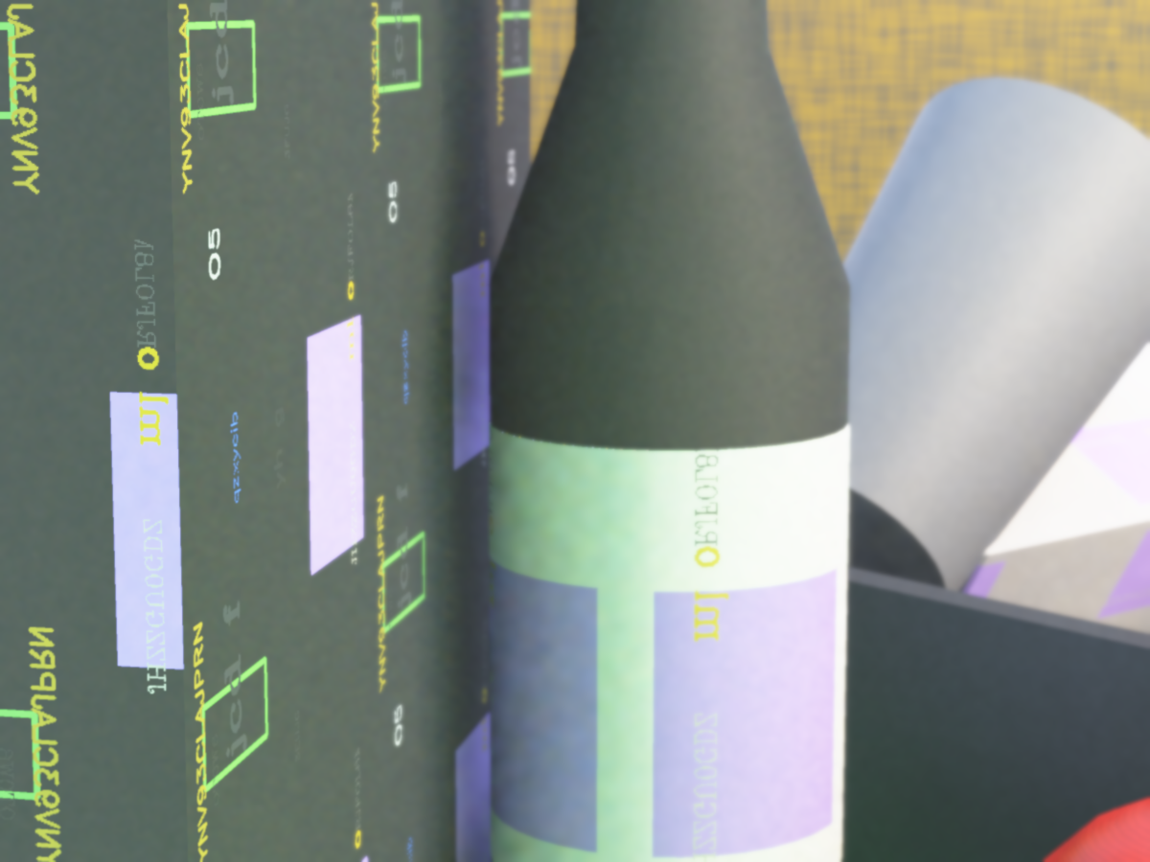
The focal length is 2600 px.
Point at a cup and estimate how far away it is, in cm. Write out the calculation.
Position in the image: (988, 317)
Edge pixels: (996, 78), (996, 539)
Apparent size = 539 - 78 = 461 px
Physical size ≈ 10.9 cm
Distance from the camera = focal length * physical size / apparent size = 2600 * 10.9 / 461 = 61.5 cm
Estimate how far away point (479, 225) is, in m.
0.45
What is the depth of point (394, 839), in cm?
40.6
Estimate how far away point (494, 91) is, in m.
0.46
